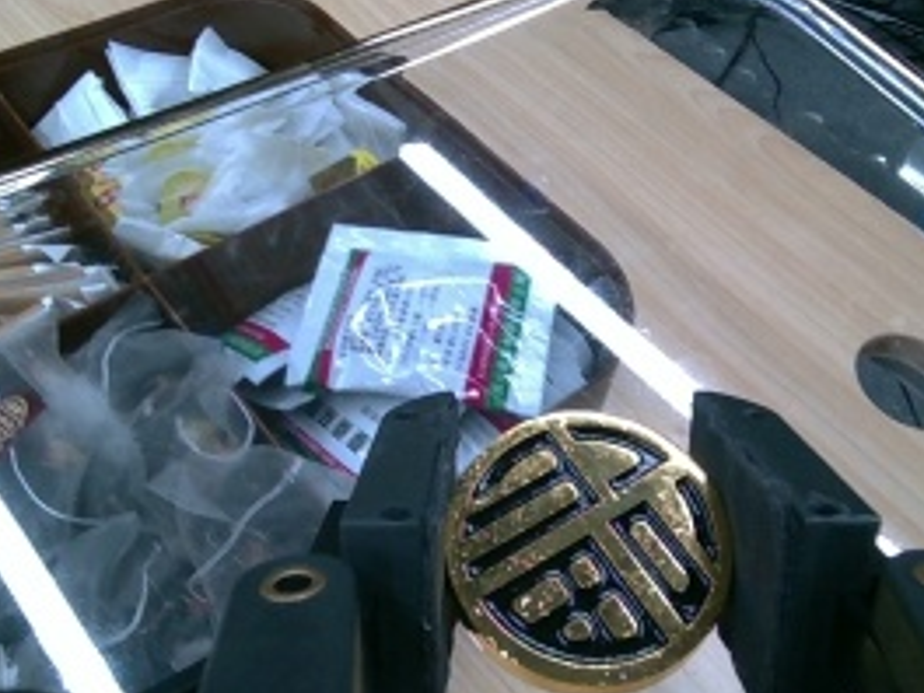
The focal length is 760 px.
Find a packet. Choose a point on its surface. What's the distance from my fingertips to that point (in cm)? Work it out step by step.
Where the fingertips would meet: at (569, 443), depth ~ 11.2 cm
Packet: at (425, 320), depth ~ 25.0 cm
Ahead = object depth - fingertip depth = 25.0 - 11.2 = 13.8 cm
Right of the fingertips ~ -3.7 cm
Down from the fingertips ~ -3.2 cm
Total distance = sqrt(ahead**2 + right**2 + down**2) = sqrt(13.8**2 + (-3.7)**2 + (-3.2)**2) = 14.6 cm
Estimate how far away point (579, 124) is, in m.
0.400
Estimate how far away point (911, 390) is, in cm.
32.7
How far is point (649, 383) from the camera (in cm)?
31.5
